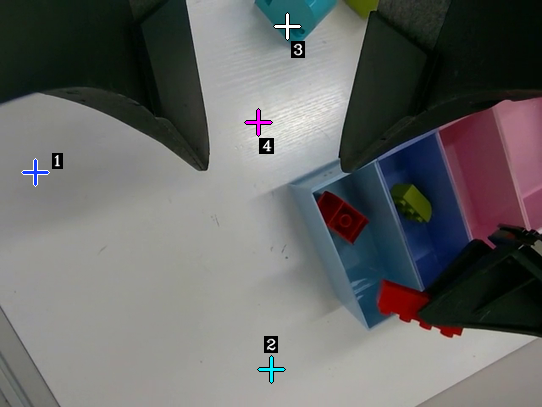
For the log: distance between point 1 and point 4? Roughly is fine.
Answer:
roughly 9 inches
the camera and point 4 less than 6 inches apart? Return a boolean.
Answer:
false
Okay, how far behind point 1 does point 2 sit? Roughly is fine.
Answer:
roughly 3 inches
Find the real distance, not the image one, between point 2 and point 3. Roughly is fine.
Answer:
roughly 15 inches
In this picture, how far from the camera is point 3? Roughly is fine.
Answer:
roughly 13 inches
